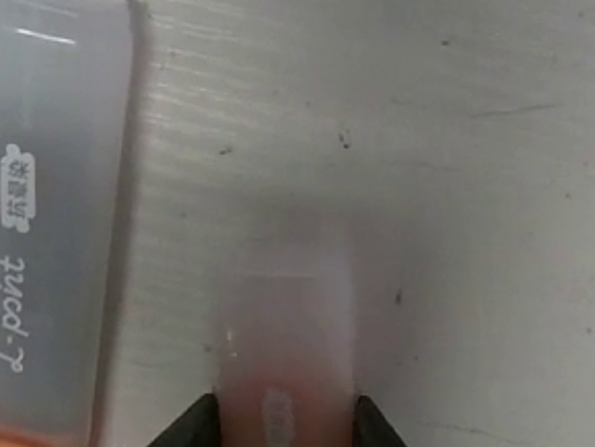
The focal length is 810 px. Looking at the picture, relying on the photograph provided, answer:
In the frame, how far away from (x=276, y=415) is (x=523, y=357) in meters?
0.044

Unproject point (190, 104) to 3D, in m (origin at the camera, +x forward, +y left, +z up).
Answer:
(0.124, 0.016, 0.017)

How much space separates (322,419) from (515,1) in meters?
0.074

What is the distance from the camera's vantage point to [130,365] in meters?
0.144

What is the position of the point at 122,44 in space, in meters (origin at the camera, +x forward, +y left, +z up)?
(0.118, 0.024, 0.025)

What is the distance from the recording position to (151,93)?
0.124 metres

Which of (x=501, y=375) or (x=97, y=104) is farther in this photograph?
(x=501, y=375)

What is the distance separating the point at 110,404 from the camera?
14.7cm

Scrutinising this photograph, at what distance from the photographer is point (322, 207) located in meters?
0.129

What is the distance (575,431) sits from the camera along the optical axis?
14.4cm

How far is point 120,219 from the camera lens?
132 mm

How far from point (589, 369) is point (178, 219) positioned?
0.248 ft

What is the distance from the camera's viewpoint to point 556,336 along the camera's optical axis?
5.35 inches

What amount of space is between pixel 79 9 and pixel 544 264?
8.0 centimetres

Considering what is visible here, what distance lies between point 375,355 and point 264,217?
0.032 meters

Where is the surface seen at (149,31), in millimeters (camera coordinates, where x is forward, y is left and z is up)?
(120, 21, 27)

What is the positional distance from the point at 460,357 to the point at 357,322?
1.9 centimetres

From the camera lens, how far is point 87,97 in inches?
4.62

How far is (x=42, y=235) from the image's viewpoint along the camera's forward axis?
0.397 feet
